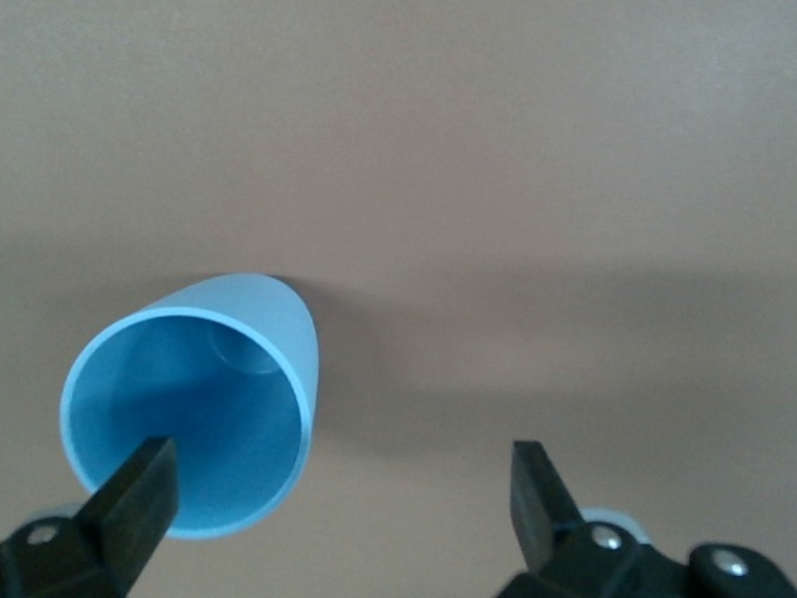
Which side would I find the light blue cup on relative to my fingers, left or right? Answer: Left
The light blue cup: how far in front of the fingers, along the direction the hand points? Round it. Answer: 11 cm
